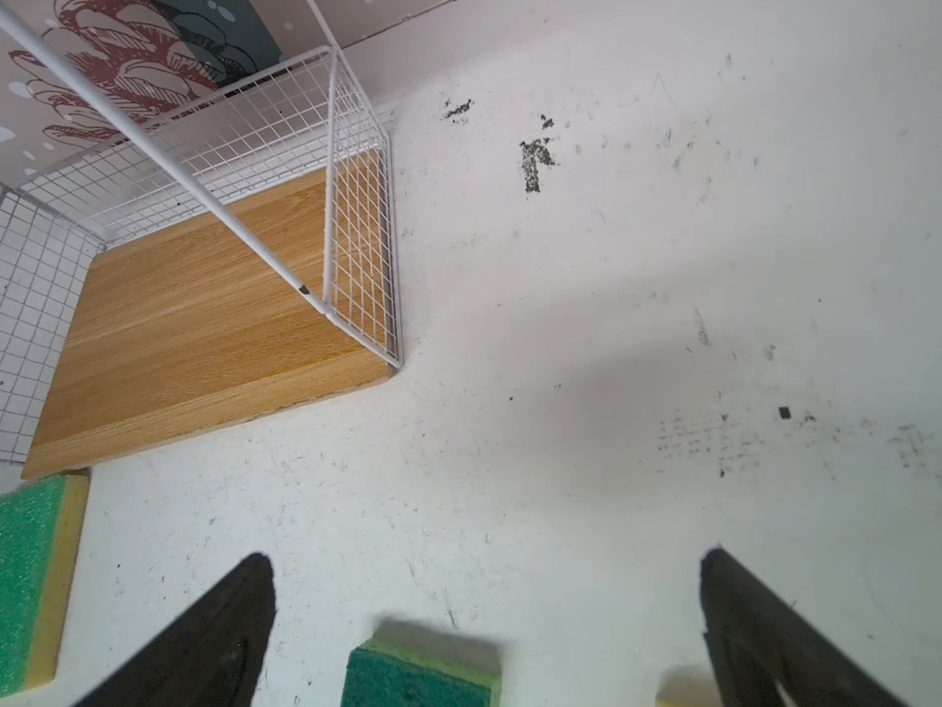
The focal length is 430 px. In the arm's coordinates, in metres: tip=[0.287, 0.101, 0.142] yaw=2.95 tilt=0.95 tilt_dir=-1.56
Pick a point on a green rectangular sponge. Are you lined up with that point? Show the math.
Green rectangular sponge: pixel (396, 682)
Spot straight below the gripper: (555, 558)
Gap right in the image ~ -0.072 m
Gap up in the image ~ -0.047 m
Image right, in the arm's axes = (cos(yaw), sin(yaw)) = (cos(2.95), sin(2.95)) = (-0.982, 0.190)
Image up, in the arm's axes = (-sin(yaw), cos(yaw)) = (-0.190, -0.982)
Move = gap right * image right + gap up * image up = -0.072 * (-0.982, 0.190) + (-0.047) * (-0.190, -0.982) = (0.080, 0.032) m
Goal = tip + move = (0.287, 0.101) + (0.080, 0.032) = (0.367, 0.133) m
Distance to move = sqrt(0.080**2 + 0.032**2) = 0.086 m
Lined up (within 0.02 m)? 0.086 >= 0.02, so no
